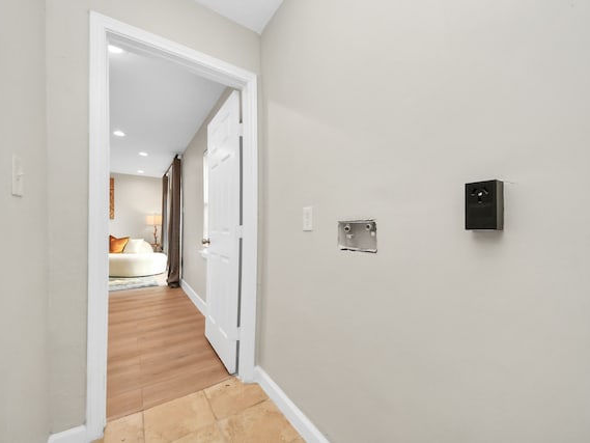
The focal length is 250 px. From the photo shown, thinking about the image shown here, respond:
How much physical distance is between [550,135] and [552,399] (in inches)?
23.6

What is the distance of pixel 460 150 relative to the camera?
69cm

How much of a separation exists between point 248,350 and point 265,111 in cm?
168

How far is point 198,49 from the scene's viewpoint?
5.30 feet

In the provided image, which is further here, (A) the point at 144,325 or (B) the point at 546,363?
(A) the point at 144,325

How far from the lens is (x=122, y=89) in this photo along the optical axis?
2.79 metres

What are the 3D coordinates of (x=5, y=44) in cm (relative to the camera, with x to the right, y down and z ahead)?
(-92, -56, 82)

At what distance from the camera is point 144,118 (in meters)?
3.50

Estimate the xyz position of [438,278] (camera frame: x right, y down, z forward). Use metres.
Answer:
(0.44, 0.18, 0.75)

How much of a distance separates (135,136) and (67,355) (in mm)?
3913

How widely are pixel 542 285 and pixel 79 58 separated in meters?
2.05

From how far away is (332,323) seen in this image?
115cm

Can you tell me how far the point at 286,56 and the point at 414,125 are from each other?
1095 millimetres

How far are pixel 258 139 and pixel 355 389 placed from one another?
1574mm

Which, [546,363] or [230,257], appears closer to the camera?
[546,363]

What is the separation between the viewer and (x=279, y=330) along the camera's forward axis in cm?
155

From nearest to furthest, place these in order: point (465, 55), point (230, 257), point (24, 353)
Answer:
point (465, 55) → point (24, 353) → point (230, 257)

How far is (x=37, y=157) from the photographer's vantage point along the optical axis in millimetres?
1110

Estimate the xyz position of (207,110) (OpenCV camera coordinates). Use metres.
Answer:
(-1.12, -1.43, 3.23)

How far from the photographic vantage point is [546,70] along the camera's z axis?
547 millimetres

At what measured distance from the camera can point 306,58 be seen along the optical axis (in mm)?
1353

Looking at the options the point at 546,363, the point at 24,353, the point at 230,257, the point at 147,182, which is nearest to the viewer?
the point at 546,363

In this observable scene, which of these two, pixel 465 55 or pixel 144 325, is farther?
pixel 144 325
